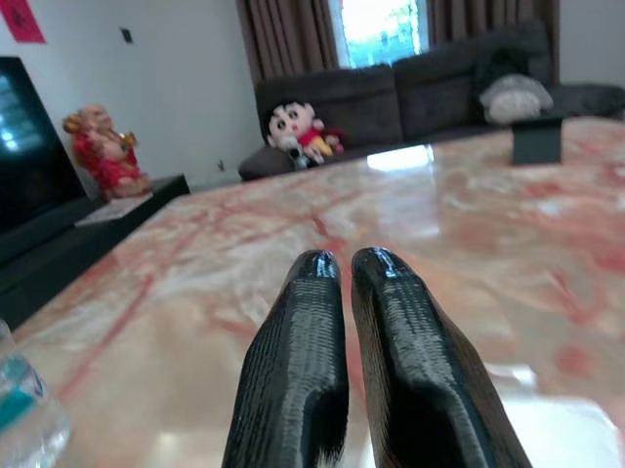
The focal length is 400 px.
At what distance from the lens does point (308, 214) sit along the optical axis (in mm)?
605

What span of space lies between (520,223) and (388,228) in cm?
14.6

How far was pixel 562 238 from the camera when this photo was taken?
38.2cm

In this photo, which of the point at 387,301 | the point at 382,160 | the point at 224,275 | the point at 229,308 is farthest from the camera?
the point at 382,160

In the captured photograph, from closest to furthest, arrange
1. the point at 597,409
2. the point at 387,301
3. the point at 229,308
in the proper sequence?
the point at 387,301, the point at 597,409, the point at 229,308

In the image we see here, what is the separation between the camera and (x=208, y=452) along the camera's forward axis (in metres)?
0.246

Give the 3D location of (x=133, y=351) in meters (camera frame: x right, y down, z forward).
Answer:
(-0.170, 0.113, 0.369)

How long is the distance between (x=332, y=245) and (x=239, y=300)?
5.27 inches

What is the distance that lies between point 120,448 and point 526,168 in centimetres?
58.9

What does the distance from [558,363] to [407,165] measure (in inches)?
20.35

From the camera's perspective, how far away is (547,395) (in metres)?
0.231

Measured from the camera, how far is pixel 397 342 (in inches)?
2.44

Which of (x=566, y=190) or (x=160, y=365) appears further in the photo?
(x=566, y=190)

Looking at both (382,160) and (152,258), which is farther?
(382,160)

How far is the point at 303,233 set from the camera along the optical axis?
53.9cm

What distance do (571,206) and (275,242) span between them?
35.4 cm

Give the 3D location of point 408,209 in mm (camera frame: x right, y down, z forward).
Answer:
(125, -30, 532)

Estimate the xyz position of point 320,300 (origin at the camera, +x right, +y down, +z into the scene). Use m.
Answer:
(0.001, 0.012, 0.068)

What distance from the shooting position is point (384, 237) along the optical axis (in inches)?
18.50

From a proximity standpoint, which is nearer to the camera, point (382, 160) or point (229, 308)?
point (229, 308)

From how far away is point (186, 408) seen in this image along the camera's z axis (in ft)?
0.938

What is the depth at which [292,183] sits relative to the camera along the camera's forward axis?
796mm

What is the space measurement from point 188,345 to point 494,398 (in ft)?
1.117
